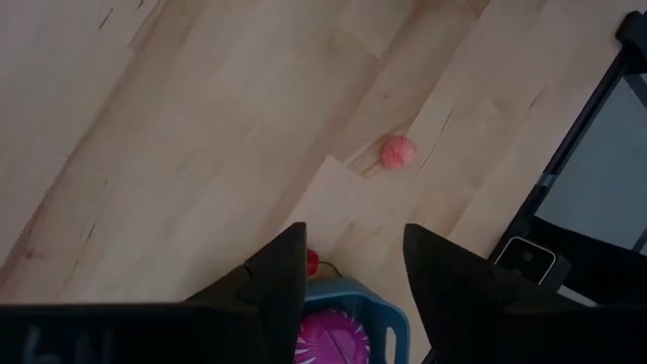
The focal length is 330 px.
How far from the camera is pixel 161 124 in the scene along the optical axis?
0.21 m

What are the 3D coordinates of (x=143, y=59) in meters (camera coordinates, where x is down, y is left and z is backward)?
(-0.077, 0.112, -0.198)

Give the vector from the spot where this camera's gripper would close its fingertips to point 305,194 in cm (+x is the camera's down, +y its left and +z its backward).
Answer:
(-1.2, 2.5, -13.8)

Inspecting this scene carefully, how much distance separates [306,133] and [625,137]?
0.35 metres

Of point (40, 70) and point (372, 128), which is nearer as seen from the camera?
point (40, 70)

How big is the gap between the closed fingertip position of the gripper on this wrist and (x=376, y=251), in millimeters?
174

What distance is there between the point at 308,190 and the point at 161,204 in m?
0.10

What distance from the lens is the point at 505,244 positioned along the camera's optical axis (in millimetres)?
309

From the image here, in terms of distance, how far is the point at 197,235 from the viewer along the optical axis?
229mm

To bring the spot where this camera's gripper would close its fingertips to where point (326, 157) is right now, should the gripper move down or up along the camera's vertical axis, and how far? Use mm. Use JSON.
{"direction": "up", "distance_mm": 40}

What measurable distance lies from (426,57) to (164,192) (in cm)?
21.7

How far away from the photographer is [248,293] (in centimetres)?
6.1

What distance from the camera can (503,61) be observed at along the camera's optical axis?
279 mm

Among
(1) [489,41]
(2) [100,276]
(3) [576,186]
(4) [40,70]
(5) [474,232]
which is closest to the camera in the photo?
(4) [40,70]

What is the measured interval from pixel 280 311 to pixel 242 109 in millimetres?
177

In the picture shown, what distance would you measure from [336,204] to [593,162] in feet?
0.95

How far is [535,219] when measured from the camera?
0.33 metres

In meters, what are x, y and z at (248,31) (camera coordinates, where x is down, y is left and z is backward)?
(-0.100, 0.051, -0.213)

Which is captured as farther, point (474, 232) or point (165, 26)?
point (474, 232)

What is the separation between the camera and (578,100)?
1.033ft

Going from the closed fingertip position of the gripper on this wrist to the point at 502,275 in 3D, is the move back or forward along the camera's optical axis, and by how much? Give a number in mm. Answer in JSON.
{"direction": "back", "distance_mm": 41}

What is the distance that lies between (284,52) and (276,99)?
3.2cm

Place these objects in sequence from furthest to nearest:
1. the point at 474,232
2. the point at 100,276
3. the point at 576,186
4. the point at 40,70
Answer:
the point at 576,186 → the point at 474,232 → the point at 100,276 → the point at 40,70

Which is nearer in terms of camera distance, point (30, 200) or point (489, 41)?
point (30, 200)

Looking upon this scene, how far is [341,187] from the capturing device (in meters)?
0.26

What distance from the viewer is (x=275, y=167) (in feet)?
0.78

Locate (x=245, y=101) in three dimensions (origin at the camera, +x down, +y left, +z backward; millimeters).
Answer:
(-56, 54, -221)
